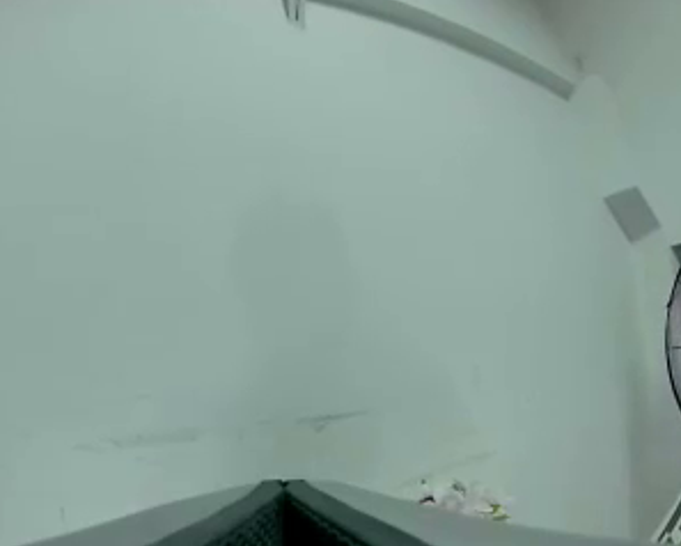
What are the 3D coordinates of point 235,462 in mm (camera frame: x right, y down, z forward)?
(-168, 315, 503)

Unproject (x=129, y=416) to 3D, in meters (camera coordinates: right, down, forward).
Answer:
(-0.333, 0.228, 0.456)

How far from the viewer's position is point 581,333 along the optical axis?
0.97 meters

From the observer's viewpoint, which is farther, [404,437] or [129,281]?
[404,437]

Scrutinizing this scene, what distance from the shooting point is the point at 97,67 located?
586mm

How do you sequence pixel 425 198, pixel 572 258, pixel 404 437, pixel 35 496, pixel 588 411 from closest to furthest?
pixel 35 496 < pixel 404 437 < pixel 425 198 < pixel 588 411 < pixel 572 258

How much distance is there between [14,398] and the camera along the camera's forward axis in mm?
381

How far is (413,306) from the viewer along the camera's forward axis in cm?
72.8

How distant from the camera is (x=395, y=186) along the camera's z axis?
31.27 inches

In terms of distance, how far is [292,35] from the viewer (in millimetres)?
816

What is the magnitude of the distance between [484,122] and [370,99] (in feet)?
1.33

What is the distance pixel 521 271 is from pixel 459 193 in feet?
0.87

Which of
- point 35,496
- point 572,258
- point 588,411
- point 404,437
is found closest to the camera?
point 35,496

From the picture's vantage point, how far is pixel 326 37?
0.86 metres

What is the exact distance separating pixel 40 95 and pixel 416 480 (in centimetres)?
111.2

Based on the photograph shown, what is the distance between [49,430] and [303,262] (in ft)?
1.76

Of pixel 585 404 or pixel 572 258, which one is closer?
pixel 585 404

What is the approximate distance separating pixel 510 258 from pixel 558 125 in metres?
0.77

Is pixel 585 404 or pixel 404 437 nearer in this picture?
pixel 404 437

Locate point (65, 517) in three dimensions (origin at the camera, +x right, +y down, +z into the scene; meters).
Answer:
(-0.428, 0.389, 0.360)

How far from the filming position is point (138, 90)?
0.61m

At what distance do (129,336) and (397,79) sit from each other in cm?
91.7

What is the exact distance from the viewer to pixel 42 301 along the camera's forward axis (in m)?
0.44
